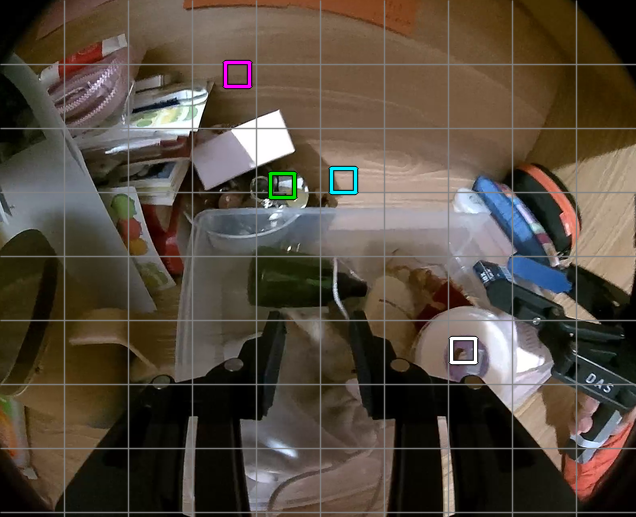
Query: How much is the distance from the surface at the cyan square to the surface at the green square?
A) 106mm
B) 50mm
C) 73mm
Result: A
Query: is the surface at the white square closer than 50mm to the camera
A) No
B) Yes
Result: A
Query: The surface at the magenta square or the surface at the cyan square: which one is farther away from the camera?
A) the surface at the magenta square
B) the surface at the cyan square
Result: B
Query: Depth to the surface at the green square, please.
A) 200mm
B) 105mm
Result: A
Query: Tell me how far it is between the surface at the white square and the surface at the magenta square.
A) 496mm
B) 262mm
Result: B
